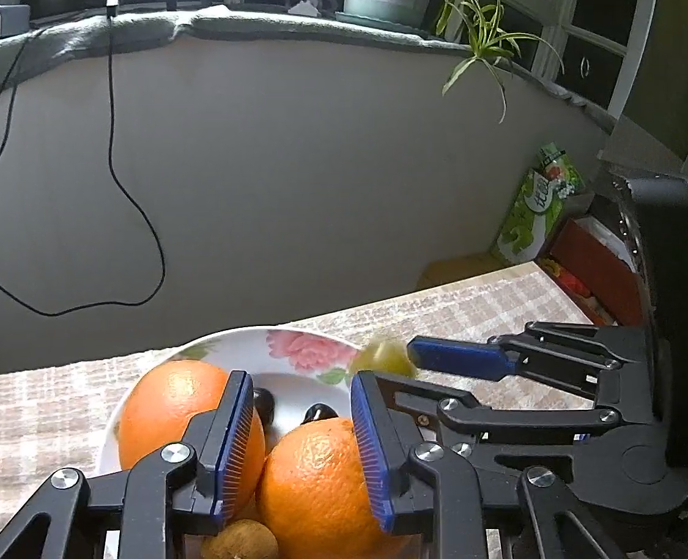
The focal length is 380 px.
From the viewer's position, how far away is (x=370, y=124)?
1.647 feet

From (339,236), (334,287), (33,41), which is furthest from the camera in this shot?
(334,287)

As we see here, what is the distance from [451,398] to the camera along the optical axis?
138 millimetres

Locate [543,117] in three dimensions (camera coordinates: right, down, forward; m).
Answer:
(0.434, -0.342, 0.671)

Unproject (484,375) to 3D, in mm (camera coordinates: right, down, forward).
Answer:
(70, 47, 172)

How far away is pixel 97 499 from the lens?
0.057 meters

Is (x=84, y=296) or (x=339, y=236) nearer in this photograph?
(x=84, y=296)

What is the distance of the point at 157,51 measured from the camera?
305 mm

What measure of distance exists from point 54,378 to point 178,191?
0.985 ft

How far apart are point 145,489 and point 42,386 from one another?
0.196 m

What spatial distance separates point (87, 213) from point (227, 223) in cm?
19.1

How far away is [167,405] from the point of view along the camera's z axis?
0.412 ft

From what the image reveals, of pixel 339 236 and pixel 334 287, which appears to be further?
pixel 334 287

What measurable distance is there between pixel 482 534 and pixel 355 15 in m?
0.587

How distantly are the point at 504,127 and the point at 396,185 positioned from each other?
0.266 meters

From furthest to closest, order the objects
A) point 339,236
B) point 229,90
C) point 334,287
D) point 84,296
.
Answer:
point 334,287 → point 339,236 → point 84,296 → point 229,90

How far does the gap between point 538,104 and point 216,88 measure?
62.4 cm

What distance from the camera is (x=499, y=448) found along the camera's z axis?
0.339 ft

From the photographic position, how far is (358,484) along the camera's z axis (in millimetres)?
131

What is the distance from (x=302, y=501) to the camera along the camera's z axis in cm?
12.6

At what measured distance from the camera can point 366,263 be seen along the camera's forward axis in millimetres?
697

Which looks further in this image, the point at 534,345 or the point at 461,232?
the point at 461,232

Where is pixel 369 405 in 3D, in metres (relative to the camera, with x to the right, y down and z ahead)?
(0.007, 0.035, 0.101)
